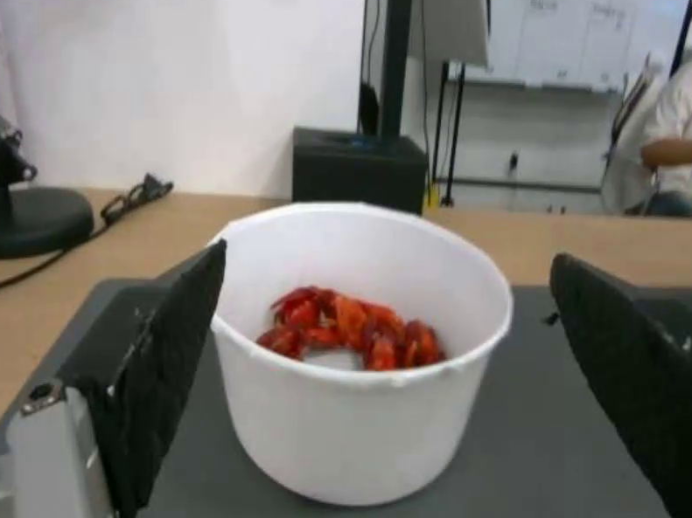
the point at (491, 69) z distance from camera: 265.9 centimeters
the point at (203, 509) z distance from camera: 27.8 centimeters
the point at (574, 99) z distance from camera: 297.1 centimeters
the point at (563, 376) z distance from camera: 41.6 centimeters
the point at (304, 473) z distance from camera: 27.9 centimeters
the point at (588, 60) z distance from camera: 272.3 centimeters
